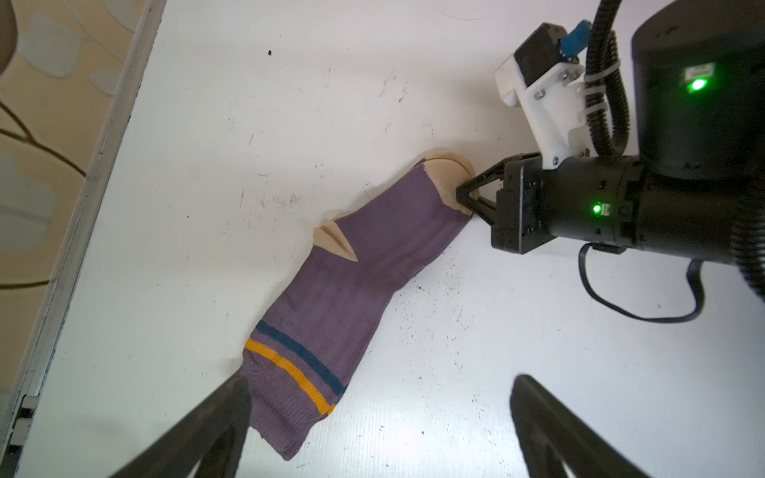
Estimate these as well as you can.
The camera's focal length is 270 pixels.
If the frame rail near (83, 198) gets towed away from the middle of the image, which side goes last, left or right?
Right.

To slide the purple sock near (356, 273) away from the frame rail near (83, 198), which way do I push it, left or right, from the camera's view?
Right.

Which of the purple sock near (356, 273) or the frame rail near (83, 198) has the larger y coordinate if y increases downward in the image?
The purple sock.

